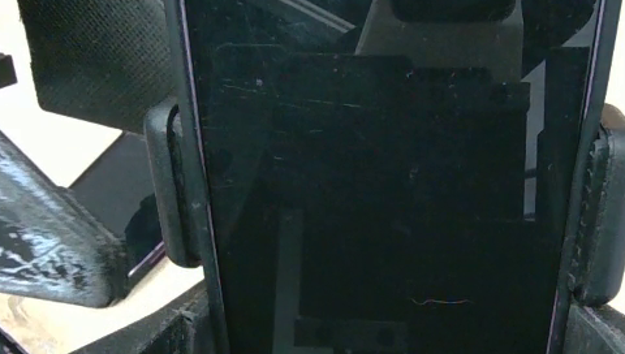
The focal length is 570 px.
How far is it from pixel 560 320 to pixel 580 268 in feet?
0.041

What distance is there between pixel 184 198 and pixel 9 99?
35.8 centimetres

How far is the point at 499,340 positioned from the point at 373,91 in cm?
5.5

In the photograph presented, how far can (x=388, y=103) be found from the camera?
0.098m

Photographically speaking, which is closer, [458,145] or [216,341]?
[458,145]

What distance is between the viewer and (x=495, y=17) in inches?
3.54

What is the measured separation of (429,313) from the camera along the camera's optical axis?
109 millimetres

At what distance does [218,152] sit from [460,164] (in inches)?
1.72

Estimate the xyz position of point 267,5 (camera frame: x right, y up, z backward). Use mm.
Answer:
(-7, 28, -96)

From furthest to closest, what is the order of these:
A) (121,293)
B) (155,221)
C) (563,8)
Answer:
(155,221)
(121,293)
(563,8)

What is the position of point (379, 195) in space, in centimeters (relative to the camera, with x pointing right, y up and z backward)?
(1.2, -0.4, -10.3)

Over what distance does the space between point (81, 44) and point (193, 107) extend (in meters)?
0.079

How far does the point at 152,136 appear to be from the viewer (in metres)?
0.109

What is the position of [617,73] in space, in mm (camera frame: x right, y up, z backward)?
(183, 63, -322)

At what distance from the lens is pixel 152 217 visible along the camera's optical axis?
0.361m

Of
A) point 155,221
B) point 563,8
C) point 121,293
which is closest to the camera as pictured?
point 563,8

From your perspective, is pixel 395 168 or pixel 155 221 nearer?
pixel 395 168

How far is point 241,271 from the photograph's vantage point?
0.373ft

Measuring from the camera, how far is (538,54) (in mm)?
90

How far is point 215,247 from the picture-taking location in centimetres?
11.3

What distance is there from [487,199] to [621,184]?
0.023 meters

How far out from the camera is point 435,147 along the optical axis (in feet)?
0.323

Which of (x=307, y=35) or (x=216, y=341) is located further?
(x=216, y=341)
